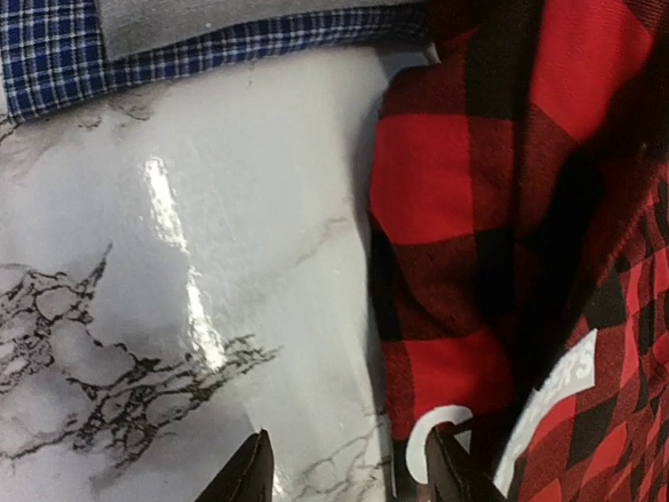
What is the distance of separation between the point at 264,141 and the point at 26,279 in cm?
8.4

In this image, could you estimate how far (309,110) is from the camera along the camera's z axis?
125mm

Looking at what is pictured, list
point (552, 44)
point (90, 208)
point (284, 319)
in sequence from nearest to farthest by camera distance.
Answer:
point (552, 44) < point (90, 208) < point (284, 319)

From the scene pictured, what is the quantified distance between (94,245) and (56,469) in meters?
0.069

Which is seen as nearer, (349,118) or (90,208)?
(90,208)

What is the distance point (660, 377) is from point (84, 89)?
39.5 centimetres

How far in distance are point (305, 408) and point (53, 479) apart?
0.086 m

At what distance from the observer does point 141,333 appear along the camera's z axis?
9.8 centimetres

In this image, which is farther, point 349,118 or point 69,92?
point 349,118

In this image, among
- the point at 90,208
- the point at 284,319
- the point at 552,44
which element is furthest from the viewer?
the point at 284,319

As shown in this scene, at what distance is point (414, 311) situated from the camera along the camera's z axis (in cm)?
12.2

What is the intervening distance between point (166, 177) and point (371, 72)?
8.5 cm

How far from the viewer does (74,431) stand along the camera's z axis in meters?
0.086

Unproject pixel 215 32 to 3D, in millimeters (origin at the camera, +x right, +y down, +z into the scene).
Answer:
(-34, -62, 95)

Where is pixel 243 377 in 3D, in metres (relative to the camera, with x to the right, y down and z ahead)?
(-0.028, 0.038, 0.110)

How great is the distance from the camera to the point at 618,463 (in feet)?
0.574

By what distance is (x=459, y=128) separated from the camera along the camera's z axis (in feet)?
0.311

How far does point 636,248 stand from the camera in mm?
210

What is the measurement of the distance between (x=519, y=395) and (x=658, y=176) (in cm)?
8.5

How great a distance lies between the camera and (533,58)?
77 mm

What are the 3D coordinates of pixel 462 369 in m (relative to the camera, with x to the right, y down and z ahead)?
(0.042, 0.039, 0.118)

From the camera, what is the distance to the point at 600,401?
0.463 feet
